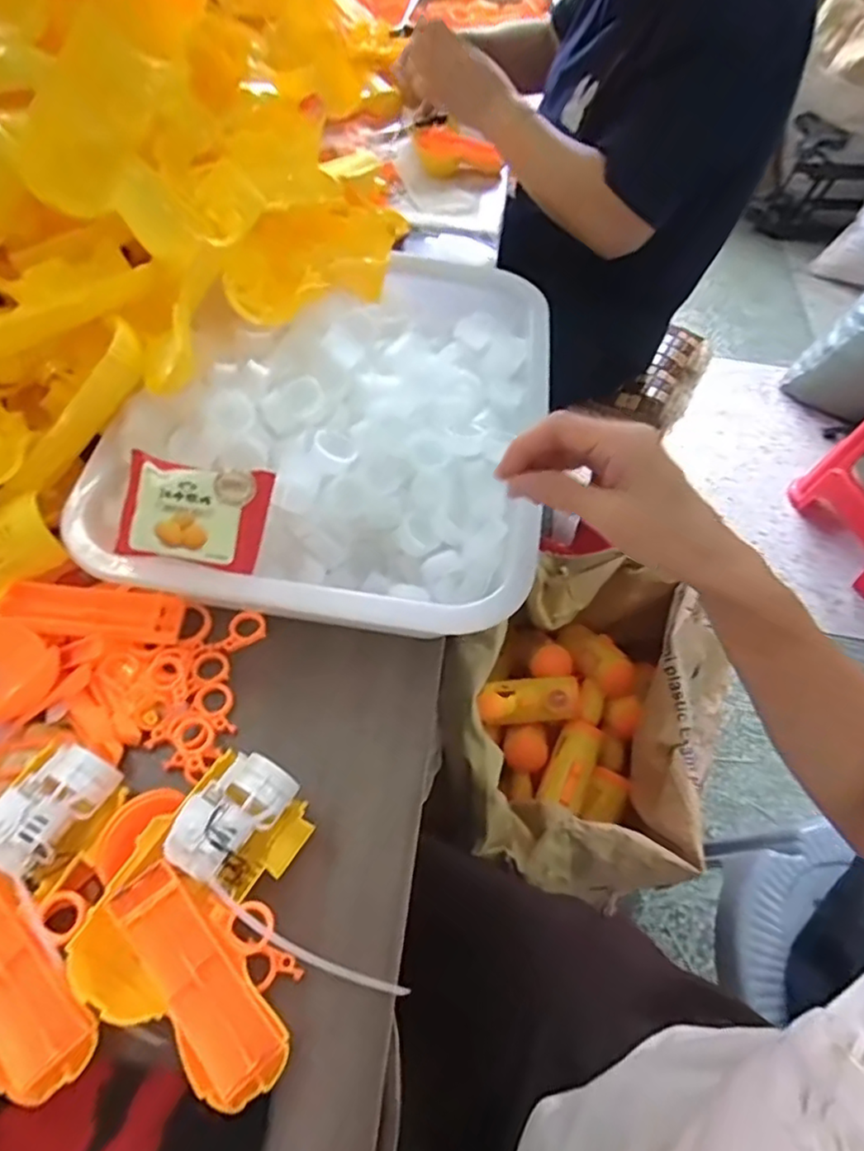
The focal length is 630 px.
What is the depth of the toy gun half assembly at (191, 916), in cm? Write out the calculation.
Edge pixels: (75, 994), (311, 826)
True size ≈ 15.1 cm
Apparent size = sqrt((311 - 75)^2 + (994 - 826)^2) = 290 px
Depth = focal length * true size / apparent size = 630 * 15.1 / 290 = 32.8 cm
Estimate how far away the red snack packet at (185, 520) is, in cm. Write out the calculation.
Edge pixels: (123, 501), (265, 524)
True size ≈ 8.5 cm
Apparent size = sqrt((265 - 123)^2 + (524 - 501)^2) = 144 px
Depth = focal length * true size / apparent size = 630 * 8.5 / 144 = 37.2 cm
